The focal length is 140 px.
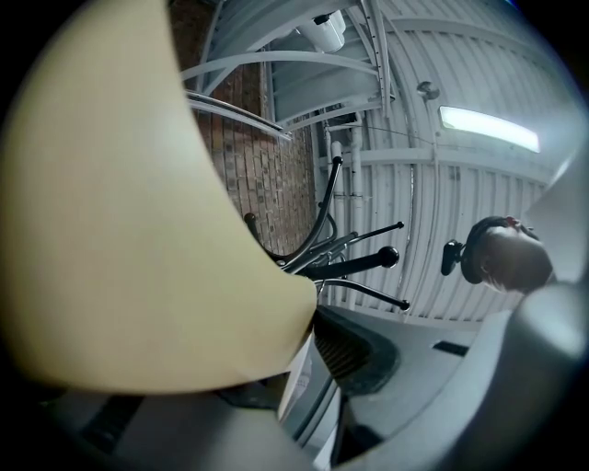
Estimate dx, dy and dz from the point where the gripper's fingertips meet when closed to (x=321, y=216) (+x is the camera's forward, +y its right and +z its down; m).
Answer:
(0.135, 0.039, -0.090)

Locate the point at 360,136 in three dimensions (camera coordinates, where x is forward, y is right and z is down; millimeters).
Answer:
(1027, 583, -911)

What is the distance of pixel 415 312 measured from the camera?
1.343 m

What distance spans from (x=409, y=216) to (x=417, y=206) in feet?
0.449

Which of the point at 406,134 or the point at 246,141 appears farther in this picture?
the point at 406,134

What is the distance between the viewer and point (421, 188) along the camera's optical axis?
3.520ft

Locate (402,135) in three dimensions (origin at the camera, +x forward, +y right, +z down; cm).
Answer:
(102.3, 109.6, -104.4)

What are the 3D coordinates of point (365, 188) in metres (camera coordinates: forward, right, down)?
(1.394, 0.774, -0.544)

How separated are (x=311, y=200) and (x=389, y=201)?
85.6 centimetres

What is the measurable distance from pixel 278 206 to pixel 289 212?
0.130m

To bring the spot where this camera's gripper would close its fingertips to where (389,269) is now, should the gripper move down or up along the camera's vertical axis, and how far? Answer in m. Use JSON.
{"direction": "down", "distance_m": 0.341}

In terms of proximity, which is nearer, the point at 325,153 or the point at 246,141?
the point at 246,141

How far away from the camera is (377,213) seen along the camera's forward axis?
1399 mm

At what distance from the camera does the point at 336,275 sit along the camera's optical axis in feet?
0.468

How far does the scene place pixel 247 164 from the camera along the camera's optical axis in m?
0.654

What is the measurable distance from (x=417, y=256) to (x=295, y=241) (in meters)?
1.367

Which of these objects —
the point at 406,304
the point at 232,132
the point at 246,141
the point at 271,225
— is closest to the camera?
the point at 406,304

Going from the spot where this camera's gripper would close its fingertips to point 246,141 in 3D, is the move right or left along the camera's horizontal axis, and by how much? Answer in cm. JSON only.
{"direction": "left", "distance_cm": 26.9}

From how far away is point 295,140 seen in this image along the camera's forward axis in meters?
0.994

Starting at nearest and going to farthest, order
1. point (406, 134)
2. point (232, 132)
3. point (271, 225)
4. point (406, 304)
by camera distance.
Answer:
point (406, 304), point (232, 132), point (271, 225), point (406, 134)

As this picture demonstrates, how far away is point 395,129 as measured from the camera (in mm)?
1036

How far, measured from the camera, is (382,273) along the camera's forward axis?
151.9cm

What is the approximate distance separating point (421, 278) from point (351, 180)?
1.202 meters

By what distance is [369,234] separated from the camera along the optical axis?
1.246 ft

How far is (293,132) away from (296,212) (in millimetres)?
660

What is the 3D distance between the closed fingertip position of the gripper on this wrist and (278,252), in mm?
840

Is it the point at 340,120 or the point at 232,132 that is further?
the point at 340,120
